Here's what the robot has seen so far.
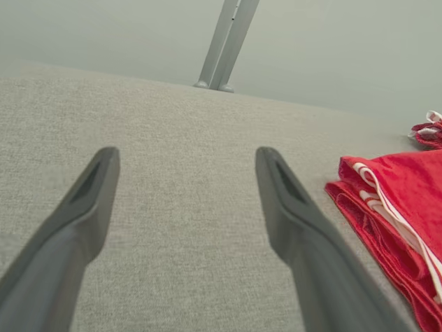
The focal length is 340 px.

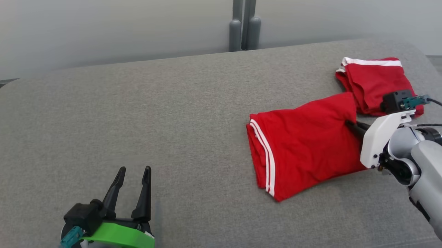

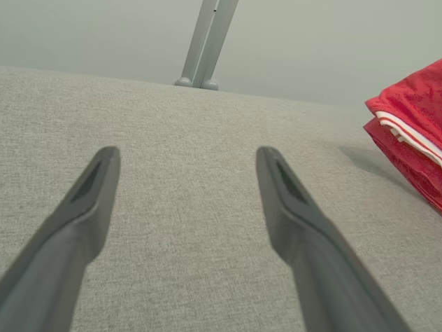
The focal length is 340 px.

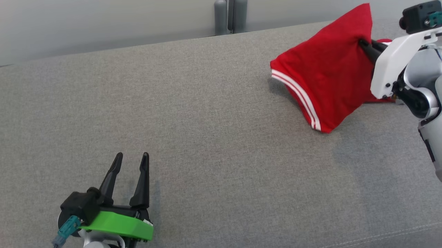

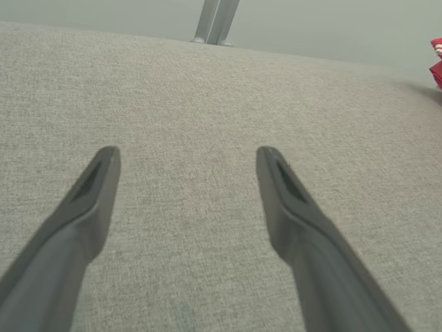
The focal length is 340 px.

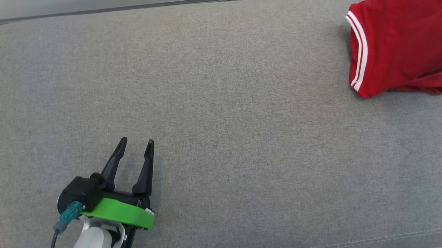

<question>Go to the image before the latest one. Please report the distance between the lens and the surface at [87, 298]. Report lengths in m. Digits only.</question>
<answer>0.138</answer>
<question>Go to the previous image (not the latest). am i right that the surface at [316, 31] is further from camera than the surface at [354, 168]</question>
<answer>yes</answer>
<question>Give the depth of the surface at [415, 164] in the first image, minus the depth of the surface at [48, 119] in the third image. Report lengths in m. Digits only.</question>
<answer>0.056</answer>
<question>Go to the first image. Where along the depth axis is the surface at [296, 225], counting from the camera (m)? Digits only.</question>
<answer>0.082</answer>
